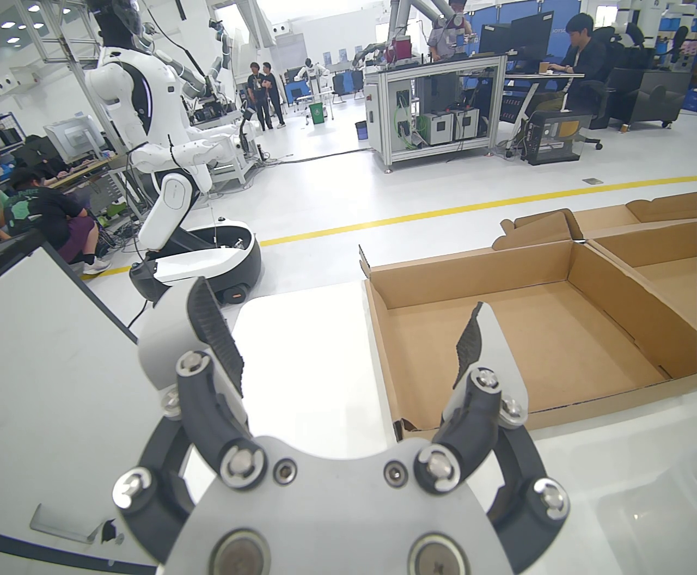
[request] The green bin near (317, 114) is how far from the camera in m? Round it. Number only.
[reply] 5.7
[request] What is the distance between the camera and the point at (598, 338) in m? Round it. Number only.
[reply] 0.3
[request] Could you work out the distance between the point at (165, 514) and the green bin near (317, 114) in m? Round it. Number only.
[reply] 6.9
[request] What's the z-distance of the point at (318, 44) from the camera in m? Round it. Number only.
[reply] 4.8
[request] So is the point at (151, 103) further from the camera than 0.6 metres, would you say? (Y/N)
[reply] Y
